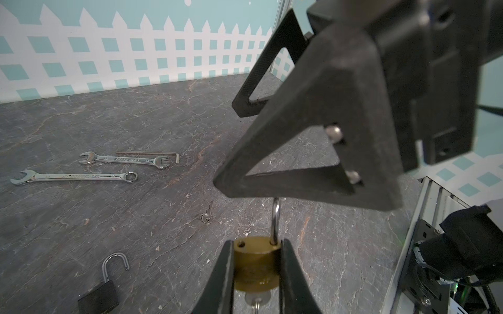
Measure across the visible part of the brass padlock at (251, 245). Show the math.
Actual size ≈ 2.4 cm
Opposite edges: (234, 245), (280, 245)
Apparent size = 280 − 234 = 46 px
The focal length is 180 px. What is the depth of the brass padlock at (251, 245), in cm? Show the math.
Distance from the camera = focal length × actual size ÷ apparent size = 180 × 2.4 ÷ 46 = 9.4 cm
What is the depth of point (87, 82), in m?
0.46
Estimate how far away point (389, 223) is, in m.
0.39
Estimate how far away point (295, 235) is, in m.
0.32
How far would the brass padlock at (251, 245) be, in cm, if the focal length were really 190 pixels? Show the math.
Distance from the camera = focal length × actual size ÷ apparent size = 190 × 2.4 ÷ 46 = 9.9 cm
